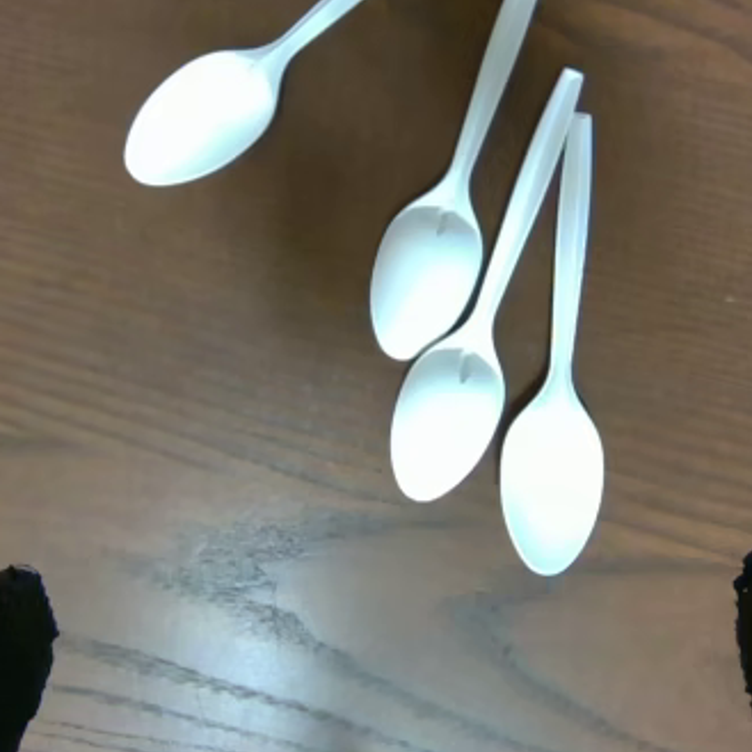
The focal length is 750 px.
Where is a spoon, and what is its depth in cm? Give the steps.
Pixel: (451, 401)
Opposite edges: (418, 499), (558, 80)
Apparent size = √((558 − 418)² + (499 − 80)²) = 442 px
True size ≈ 16.5 cm
Distance = focal length × true size / apparent size = 750 × 16.5 / 442 = 28.0 cm
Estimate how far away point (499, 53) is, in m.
0.28
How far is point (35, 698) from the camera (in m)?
0.09
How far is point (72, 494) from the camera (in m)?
0.27
